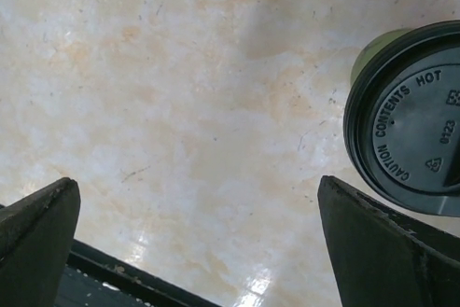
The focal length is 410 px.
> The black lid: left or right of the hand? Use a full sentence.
To bring the tool in line with the black lid, nudge it right.
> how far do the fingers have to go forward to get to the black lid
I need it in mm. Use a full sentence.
The approach depth from the fingertips to the black lid is about 33 mm.
